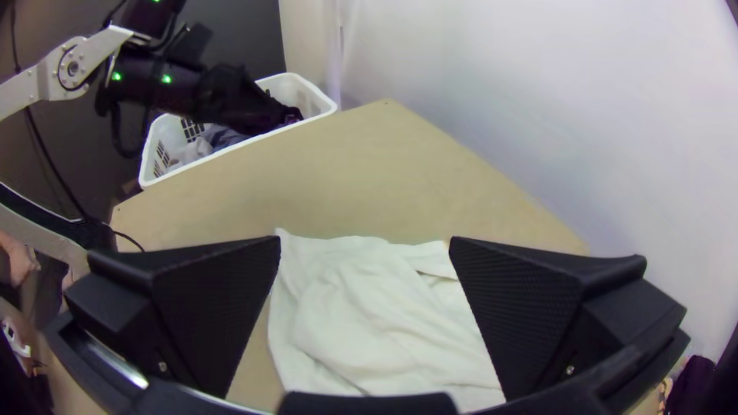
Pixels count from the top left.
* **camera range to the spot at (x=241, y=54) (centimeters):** 122
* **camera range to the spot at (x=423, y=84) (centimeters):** 67
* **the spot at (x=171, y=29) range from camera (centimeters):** 19
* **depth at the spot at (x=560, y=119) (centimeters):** 39
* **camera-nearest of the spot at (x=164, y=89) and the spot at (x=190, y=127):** spot at (x=164, y=89)
